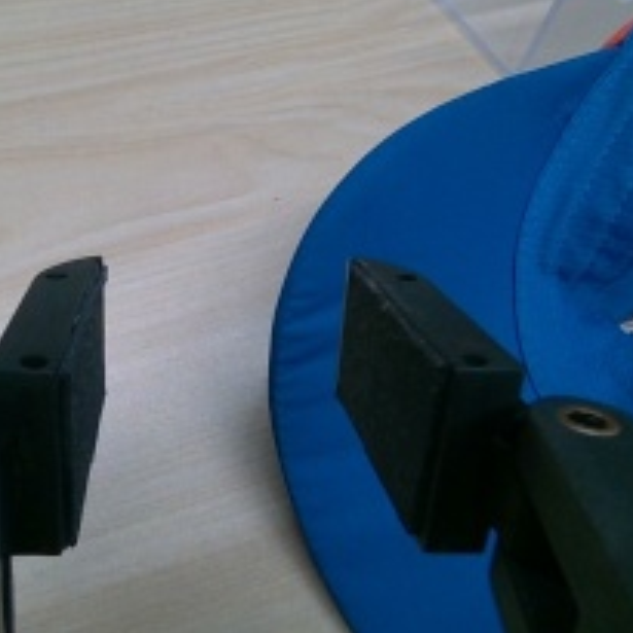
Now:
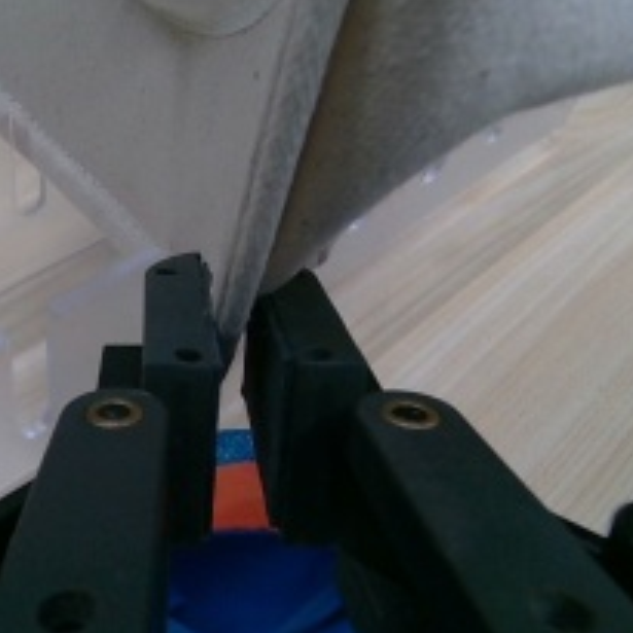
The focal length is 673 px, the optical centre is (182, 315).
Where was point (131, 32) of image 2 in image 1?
out of view
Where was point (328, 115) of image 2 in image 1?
out of view
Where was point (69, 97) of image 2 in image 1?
out of view
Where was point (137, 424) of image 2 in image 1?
on the gripper
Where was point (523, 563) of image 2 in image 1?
on the gripper
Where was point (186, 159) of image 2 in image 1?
out of view
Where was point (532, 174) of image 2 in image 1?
out of view
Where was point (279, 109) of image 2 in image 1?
out of view
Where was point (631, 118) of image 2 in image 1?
out of view
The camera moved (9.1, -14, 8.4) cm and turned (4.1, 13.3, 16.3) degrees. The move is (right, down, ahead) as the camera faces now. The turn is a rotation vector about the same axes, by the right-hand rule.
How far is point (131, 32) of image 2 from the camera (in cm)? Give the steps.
Same point in image 1: out of view, so can't triangulate
Depth by eye ≈ 13.1 cm
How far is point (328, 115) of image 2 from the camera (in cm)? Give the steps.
Same point in image 1: out of view, so can't triangulate
Depth by eye ≈ 8.9 cm
